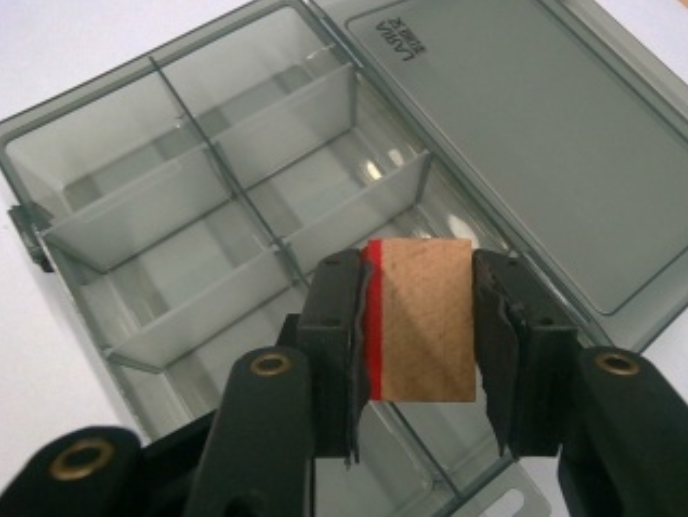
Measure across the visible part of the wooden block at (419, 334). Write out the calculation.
Actual span: about 3.0 cm
Edge pixels: (418, 240), (421, 400)
Span in pixels = sqrt((421 - 418)^2 + (400 - 240)^2) = 160 px
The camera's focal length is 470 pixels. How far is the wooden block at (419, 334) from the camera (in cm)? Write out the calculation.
Distance = focal length * actual span / span in pixels = 470 * 3.0 / 160 = 8.8 cm
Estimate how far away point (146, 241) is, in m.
0.192
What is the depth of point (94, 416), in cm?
17.5
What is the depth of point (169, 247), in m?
0.198
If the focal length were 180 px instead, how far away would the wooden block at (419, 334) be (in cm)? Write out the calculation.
Distance = focal length * actual span / span in pixels = 180 * 3.0 / 160 = 3.4 cm
